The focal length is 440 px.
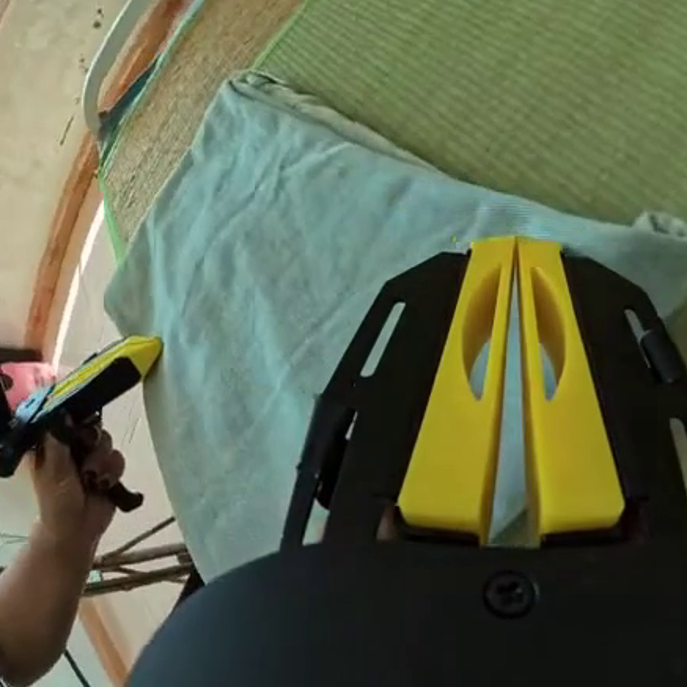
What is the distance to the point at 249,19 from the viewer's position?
0.429 m

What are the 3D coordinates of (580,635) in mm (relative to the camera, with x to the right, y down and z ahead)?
(24, 37, 42)

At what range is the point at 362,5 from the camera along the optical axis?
30.7 centimetres

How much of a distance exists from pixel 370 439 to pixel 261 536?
0.880ft

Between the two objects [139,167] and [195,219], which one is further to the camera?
[139,167]

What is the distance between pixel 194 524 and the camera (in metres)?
0.349

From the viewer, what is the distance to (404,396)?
3.16 inches

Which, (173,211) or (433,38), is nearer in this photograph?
(433,38)

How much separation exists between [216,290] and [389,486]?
0.953 ft

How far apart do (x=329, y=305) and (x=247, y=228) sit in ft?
0.314

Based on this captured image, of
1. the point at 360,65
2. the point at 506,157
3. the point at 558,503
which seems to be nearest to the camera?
the point at 558,503

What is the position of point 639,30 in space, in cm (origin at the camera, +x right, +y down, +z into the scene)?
(15.0, -17.1, 16.0)

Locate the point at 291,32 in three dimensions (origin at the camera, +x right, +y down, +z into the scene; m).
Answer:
(-0.072, -0.288, 0.366)

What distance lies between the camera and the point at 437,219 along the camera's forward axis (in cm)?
21.7

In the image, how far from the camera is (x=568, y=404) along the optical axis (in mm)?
70

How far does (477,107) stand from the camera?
229mm

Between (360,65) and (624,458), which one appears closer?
(624,458)

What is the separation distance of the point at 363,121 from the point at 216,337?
0.618 feet

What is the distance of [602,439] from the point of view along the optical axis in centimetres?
6.3

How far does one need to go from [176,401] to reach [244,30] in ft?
1.279

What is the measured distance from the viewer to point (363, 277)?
24.7 centimetres

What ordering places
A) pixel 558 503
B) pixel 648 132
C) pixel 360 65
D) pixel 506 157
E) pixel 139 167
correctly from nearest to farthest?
pixel 558 503 → pixel 648 132 → pixel 506 157 → pixel 360 65 → pixel 139 167
